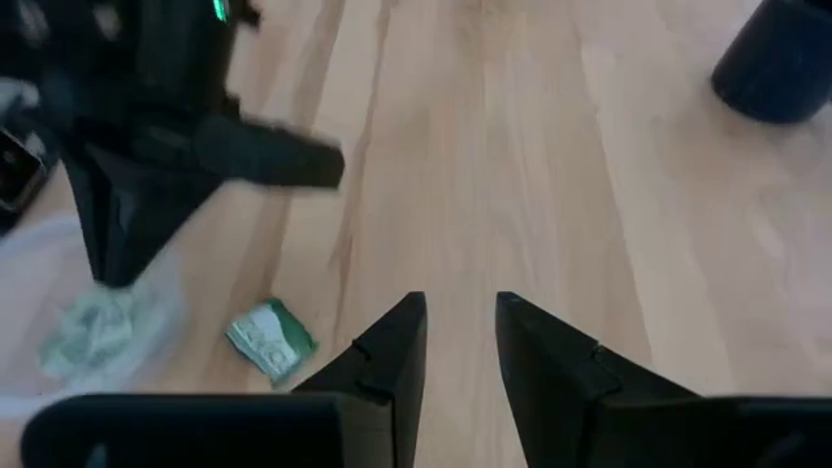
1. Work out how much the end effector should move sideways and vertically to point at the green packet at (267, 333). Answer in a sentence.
That's 9.8 cm to the left and 8.0 cm down.
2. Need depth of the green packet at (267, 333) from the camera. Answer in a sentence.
The camera is 24.0 cm from the green packet at (267, 333).
